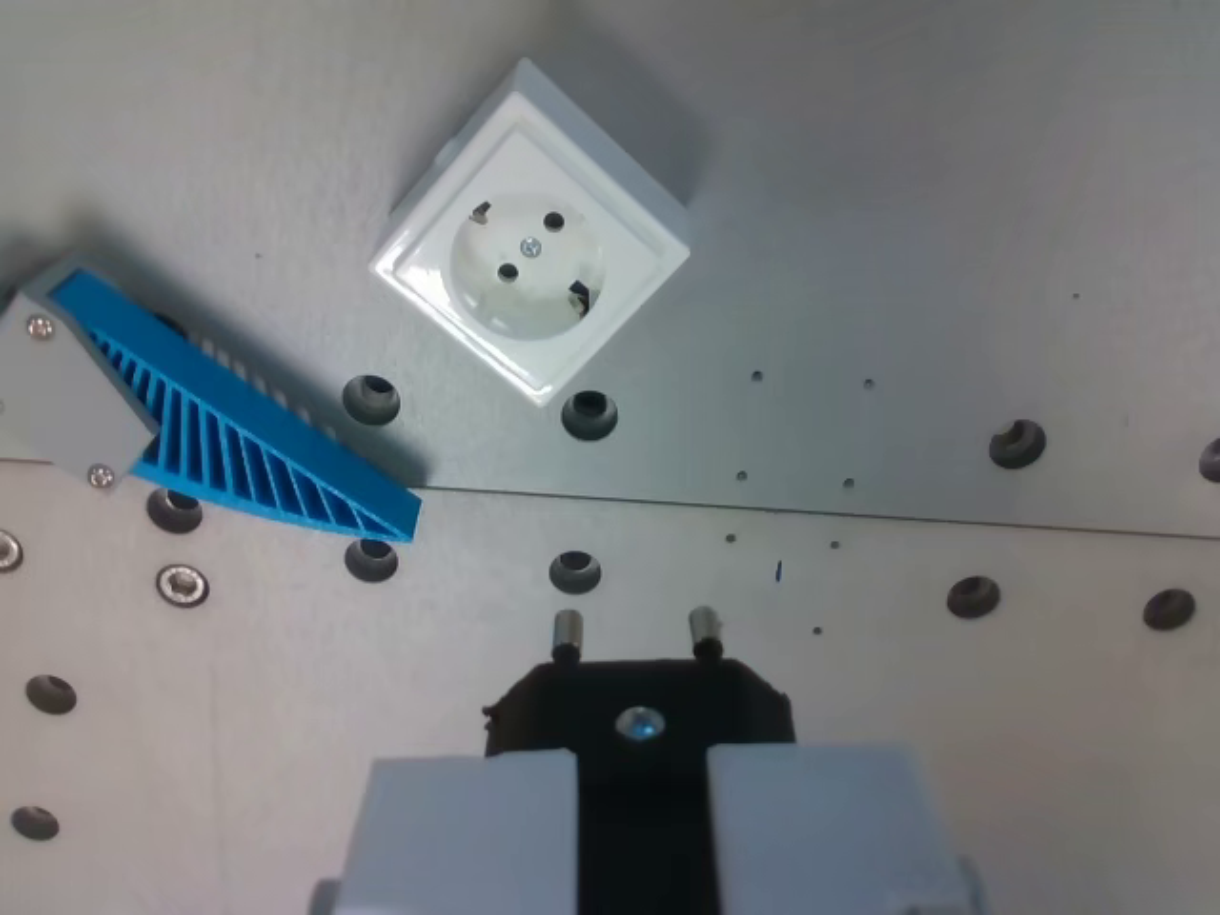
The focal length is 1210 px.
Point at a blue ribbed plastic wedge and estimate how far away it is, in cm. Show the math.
Pixel: (231, 448)
Opposite edges: (179, 491), (251, 387)
Span in pixels = √((251 − 179)² + (491 − 387)²) = 126 px
Physical span ≈ 3.6 cm
Depth = focal length × physical span / span in pixels = 1210 × 3.6 / 126 = 34.6 cm
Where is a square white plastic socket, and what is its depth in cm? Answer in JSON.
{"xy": [536, 233], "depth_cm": 31.4}
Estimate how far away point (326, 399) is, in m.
0.375
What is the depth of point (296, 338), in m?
0.365
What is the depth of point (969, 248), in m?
0.356
